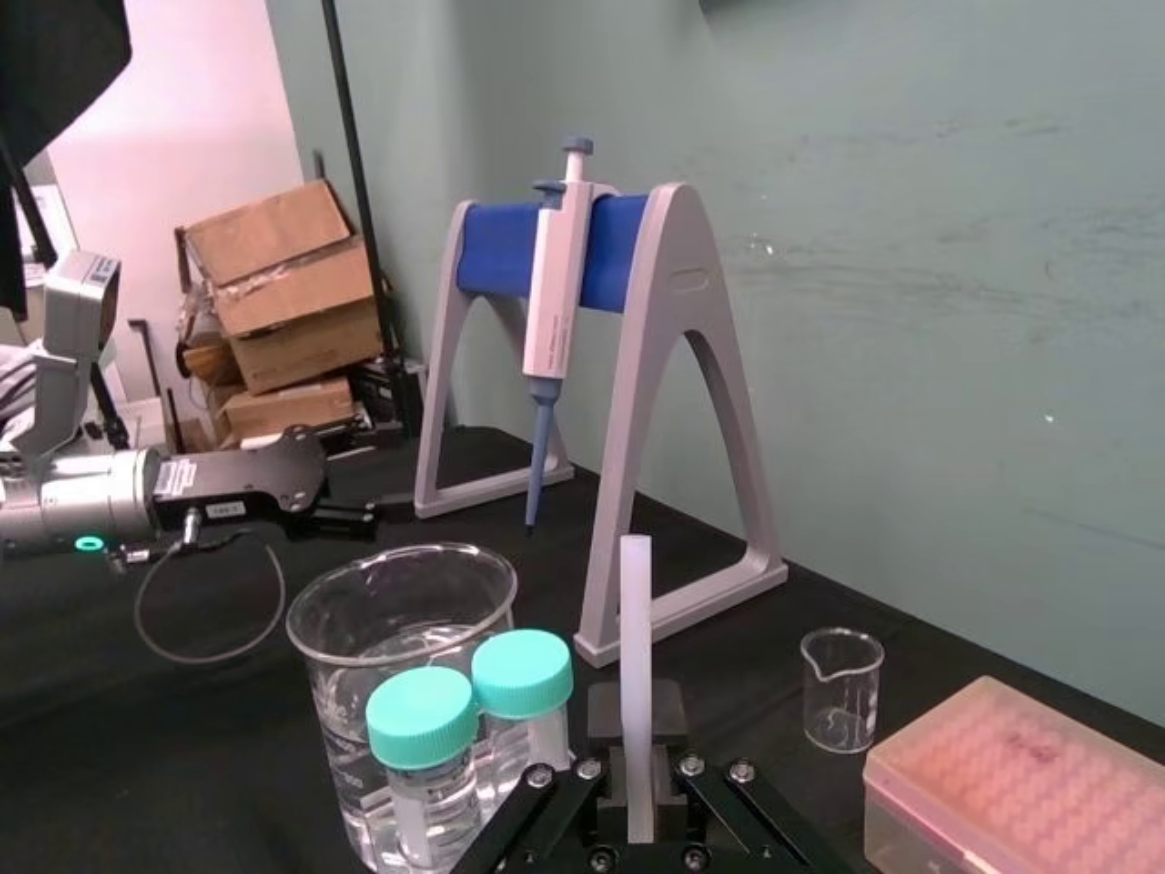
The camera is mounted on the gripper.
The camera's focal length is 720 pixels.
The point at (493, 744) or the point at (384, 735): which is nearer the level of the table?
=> point at (493, 744)
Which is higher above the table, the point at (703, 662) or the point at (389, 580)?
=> point at (389, 580)
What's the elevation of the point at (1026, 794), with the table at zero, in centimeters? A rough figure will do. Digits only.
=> 5
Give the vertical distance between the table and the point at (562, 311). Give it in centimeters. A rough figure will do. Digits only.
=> 20
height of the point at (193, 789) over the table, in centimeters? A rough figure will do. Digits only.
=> 0
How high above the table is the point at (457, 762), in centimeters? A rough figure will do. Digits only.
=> 11
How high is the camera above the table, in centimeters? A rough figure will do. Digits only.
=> 27
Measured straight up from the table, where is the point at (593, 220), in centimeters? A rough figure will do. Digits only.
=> 26
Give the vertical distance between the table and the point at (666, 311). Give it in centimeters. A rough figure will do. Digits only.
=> 21
